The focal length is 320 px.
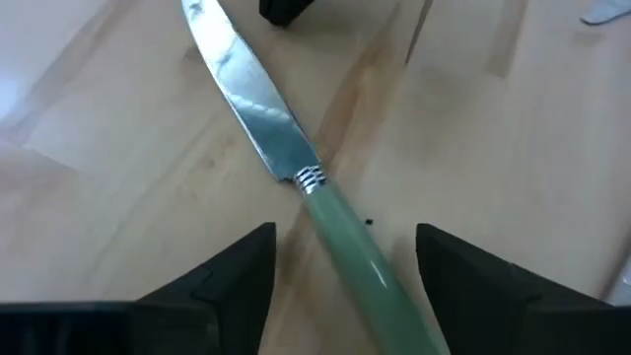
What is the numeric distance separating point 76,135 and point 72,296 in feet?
0.190

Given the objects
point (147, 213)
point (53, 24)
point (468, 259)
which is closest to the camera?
point (468, 259)

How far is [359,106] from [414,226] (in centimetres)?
5.2

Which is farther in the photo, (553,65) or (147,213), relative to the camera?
(553,65)

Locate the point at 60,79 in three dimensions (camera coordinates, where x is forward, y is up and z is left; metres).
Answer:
(0.125, 0.040, 0.102)

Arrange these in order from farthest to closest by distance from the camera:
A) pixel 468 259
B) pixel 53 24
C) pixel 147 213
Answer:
pixel 53 24 > pixel 147 213 > pixel 468 259

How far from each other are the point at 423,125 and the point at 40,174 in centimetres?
14.5

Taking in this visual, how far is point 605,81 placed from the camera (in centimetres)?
14.5

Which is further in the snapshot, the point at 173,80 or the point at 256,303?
the point at 173,80

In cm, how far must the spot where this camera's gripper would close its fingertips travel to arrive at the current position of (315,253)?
1.3

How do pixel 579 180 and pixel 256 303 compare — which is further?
pixel 579 180

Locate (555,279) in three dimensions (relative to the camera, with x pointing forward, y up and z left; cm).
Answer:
(11.6, -3.6, -8.7)

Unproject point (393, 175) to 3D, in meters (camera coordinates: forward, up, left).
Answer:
(0.123, 0.002, -0.029)

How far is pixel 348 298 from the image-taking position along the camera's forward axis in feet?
0.357

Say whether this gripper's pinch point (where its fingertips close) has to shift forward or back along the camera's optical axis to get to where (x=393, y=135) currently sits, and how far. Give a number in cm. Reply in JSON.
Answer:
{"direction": "forward", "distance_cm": 1.9}

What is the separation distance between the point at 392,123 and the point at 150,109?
9.6cm

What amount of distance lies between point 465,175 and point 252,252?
0.296ft

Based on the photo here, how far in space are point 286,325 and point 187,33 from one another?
0.407ft

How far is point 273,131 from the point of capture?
12.1cm

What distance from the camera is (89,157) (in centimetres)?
11.7

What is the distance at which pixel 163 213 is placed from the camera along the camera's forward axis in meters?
0.113

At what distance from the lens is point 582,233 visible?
0.122 meters

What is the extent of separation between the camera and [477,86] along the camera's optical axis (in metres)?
0.139

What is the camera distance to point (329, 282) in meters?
0.110

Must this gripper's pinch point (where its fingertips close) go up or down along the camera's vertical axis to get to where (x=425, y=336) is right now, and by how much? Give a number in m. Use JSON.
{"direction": "down", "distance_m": 0.032}

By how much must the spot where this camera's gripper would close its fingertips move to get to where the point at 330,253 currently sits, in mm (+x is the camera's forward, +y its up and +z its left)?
(3, -7, 6)

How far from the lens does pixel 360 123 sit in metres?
0.129
